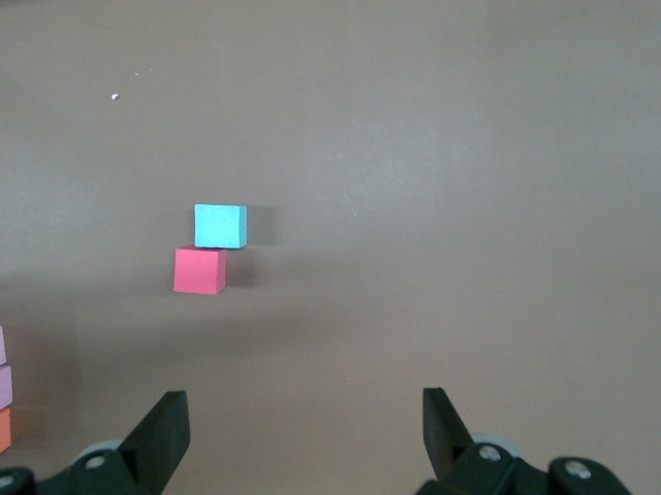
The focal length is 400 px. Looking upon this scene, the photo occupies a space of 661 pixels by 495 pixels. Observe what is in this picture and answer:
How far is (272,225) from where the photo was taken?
604 millimetres

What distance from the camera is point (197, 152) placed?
59.2cm

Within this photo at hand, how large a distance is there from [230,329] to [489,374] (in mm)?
414

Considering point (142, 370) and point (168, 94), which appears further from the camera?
point (142, 370)

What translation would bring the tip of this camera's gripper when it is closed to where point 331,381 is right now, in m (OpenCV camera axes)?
(0.008, 0.149, 0.466)

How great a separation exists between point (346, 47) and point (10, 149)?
0.518 metres

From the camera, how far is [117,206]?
1.961 feet

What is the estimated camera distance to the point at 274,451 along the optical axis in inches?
25.19

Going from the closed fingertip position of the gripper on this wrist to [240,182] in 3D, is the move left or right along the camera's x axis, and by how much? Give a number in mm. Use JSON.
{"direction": "left", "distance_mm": 128}

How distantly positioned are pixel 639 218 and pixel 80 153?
856mm

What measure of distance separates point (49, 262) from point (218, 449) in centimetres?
39.3

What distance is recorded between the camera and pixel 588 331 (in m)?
0.628

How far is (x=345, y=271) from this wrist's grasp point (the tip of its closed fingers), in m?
0.451

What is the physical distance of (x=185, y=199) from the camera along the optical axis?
0.598 m

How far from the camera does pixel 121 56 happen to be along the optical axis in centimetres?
57.6

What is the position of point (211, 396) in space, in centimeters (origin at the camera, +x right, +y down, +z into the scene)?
(-19.3, 23.3, 62.9)

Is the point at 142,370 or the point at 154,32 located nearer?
the point at 154,32

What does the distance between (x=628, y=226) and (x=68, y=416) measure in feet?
3.042

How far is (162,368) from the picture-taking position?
62.3 cm

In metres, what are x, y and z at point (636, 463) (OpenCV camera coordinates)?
(0.498, 0.353, 0.652)

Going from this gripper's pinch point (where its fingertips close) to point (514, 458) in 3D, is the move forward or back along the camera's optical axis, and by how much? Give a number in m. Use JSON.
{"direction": "back", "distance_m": 0.061}

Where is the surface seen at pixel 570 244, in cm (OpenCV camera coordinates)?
(36.8, -0.7, 61.4)

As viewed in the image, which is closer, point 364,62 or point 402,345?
point 364,62

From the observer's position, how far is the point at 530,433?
64.4cm

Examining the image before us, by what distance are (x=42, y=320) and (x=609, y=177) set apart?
2.949 feet
